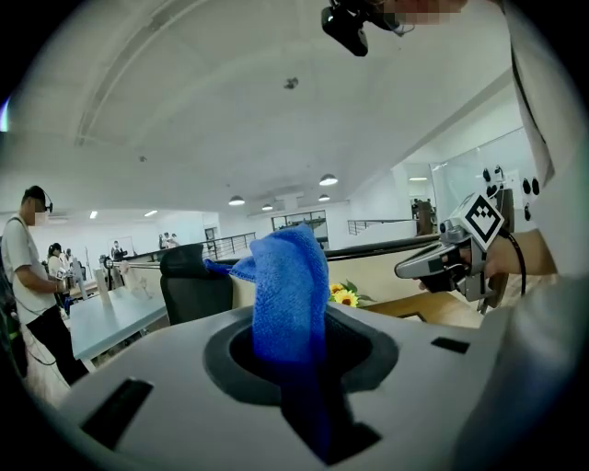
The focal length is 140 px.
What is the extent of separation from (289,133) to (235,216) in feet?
15.702

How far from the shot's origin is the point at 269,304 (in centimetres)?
7.9

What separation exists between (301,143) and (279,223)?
4728 millimetres

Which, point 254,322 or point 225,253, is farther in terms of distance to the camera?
point 225,253

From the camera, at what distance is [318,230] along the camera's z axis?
6.859 metres

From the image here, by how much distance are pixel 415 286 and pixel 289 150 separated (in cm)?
390.0

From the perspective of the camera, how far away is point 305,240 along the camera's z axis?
0.102 meters

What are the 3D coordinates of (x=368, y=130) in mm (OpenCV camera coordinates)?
(1613, -2330, 2497)

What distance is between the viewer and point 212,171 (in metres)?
3.788

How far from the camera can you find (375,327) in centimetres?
6.1

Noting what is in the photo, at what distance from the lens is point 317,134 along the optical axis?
113.11 inches

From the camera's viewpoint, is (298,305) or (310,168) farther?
(310,168)

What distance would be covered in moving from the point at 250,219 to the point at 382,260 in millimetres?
6915

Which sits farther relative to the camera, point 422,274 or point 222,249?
point 222,249

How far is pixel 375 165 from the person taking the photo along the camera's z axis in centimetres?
339.0

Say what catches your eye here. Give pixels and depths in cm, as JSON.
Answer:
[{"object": "cloth", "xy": [289, 295], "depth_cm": 8.3}]

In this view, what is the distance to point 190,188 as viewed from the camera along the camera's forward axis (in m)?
3.385

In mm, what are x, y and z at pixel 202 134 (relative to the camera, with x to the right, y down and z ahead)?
(-2064, -2161, 2307)
